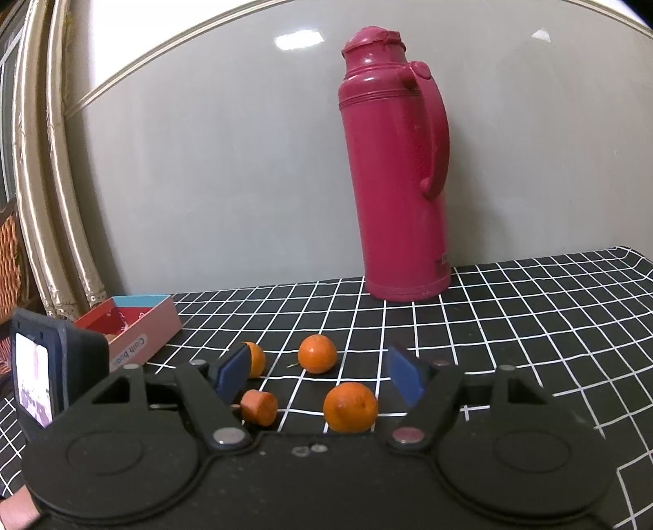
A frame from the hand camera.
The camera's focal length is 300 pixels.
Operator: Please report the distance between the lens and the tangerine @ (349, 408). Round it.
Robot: approximately 8in
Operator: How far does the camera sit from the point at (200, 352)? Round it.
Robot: approximately 14in
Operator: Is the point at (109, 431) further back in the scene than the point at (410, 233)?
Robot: no
